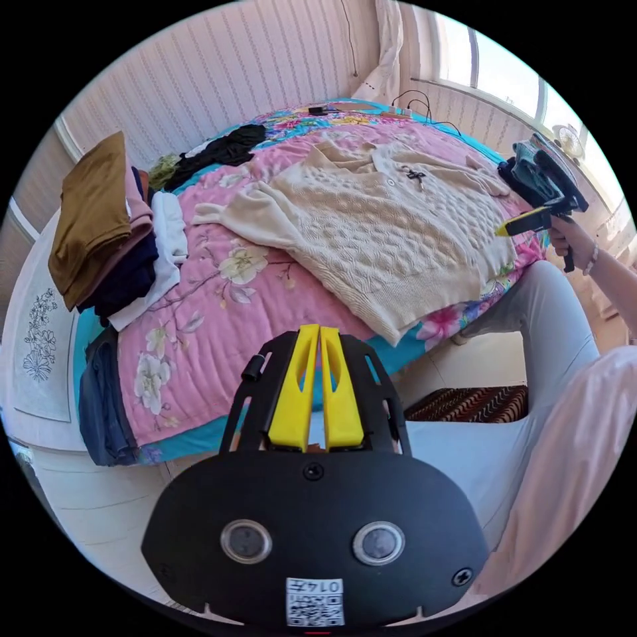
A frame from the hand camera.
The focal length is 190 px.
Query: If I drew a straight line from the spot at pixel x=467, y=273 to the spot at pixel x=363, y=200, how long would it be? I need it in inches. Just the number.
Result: 10.5
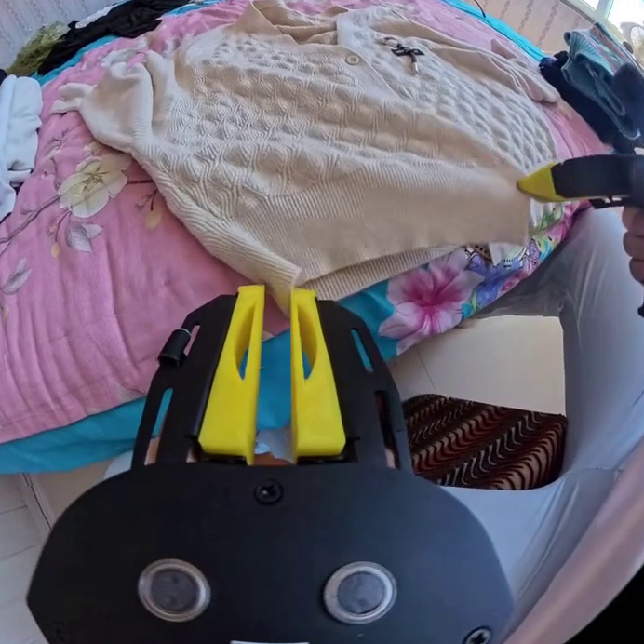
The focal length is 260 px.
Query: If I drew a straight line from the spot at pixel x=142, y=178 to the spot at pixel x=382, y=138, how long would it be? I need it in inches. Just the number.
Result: 10.1
